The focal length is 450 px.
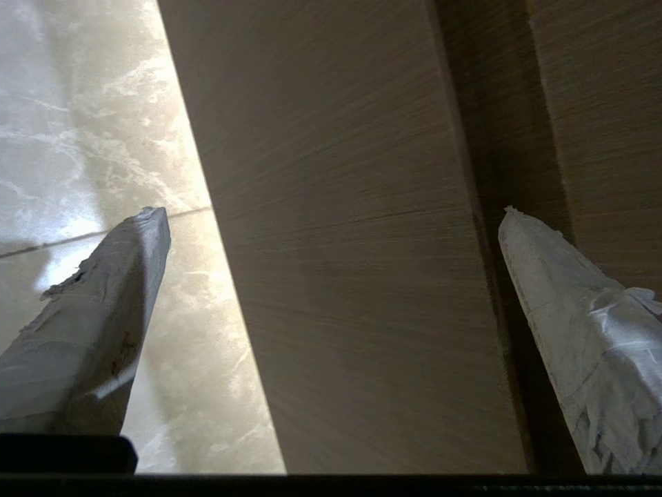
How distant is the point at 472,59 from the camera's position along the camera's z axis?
0.15 metres

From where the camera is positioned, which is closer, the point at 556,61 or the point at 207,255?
the point at 556,61

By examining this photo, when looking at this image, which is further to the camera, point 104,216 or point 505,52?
point 104,216

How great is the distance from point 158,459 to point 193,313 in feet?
0.59

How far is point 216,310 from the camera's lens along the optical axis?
0.58 m

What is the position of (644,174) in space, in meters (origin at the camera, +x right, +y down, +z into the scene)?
(0.079, -0.019, 0.118)

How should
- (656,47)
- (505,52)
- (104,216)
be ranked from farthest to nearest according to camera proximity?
(104,216) → (505,52) → (656,47)

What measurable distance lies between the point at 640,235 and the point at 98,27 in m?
0.58

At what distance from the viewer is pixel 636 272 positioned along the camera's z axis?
0.408 ft

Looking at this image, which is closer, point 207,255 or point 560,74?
point 560,74

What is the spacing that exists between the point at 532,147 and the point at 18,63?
0.54 meters

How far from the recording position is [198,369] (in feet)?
1.84

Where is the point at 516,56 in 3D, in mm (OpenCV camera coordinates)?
(56, -58, 138)

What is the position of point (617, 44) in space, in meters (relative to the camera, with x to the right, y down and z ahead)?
(0.071, -0.051, 0.115)

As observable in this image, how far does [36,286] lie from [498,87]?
1.636ft

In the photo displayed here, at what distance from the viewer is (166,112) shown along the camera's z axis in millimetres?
542

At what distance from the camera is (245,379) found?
595 mm

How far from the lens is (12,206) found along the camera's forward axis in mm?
452

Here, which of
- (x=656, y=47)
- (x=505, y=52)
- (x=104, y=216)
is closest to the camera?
(x=656, y=47)

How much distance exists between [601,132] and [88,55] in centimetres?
54.5

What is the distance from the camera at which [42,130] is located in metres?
0.47

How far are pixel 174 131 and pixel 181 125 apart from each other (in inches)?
0.54

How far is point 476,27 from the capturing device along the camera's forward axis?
147 mm
